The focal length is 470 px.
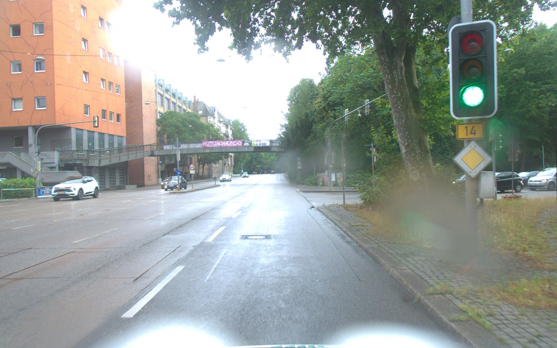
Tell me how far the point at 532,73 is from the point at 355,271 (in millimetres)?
53941

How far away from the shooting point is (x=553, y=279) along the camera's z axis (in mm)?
6217

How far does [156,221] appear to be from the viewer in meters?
16.2

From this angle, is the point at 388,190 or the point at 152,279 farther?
the point at 388,190

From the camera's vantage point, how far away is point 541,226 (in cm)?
1231

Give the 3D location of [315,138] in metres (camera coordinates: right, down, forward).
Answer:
(4.26, -4.04, 60.69)

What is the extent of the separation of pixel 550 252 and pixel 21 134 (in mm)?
59728

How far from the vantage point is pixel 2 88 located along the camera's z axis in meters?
52.8

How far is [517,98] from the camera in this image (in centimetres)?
5332

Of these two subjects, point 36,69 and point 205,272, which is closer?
point 205,272

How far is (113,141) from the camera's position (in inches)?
2575

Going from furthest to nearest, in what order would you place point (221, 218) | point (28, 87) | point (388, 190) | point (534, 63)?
point (534, 63) > point (28, 87) > point (388, 190) > point (221, 218)

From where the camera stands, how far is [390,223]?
12386mm

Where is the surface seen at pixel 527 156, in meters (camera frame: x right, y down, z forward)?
(29.66, -1.73, 56.86)

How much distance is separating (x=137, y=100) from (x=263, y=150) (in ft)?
71.2

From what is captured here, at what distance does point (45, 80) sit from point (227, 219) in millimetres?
44681

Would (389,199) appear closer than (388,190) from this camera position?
Yes

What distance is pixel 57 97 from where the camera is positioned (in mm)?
52449

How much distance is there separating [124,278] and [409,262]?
4.44 metres

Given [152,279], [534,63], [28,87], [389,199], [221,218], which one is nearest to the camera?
[152,279]

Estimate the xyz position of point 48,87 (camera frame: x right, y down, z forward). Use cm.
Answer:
(-2599, -884, 5196)

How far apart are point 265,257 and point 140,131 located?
229ft

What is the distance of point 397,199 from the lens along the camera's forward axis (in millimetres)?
18744
